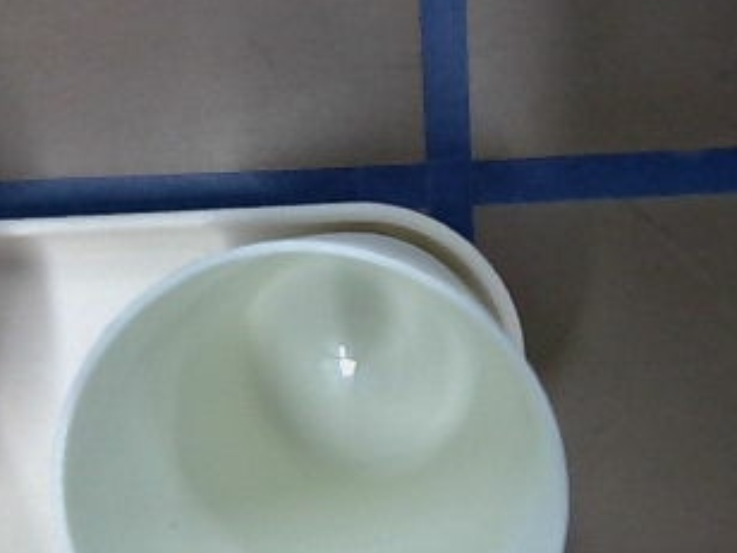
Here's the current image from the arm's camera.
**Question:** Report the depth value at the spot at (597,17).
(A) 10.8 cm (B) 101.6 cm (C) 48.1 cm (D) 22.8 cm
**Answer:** D

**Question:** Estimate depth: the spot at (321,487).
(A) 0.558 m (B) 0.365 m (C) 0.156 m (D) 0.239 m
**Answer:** D

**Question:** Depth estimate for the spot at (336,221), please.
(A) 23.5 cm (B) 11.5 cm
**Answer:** A

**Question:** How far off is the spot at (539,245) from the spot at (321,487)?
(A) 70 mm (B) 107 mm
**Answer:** A

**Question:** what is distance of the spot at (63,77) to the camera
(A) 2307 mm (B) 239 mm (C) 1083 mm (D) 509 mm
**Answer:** B

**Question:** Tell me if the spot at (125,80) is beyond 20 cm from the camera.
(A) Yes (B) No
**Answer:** A

